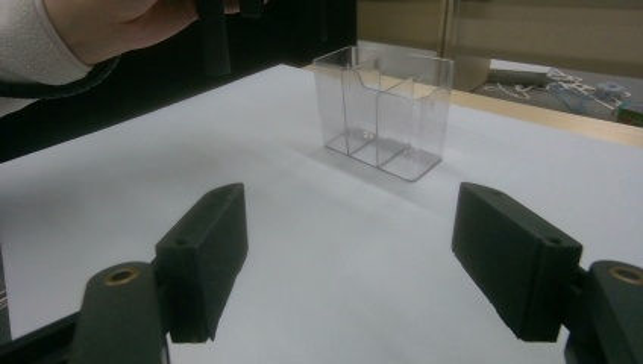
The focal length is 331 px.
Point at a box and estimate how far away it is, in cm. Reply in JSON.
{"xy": [382, 114], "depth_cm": 30.1}
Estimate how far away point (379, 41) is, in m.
1.877
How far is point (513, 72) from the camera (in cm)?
206.8
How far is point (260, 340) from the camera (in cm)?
20.8
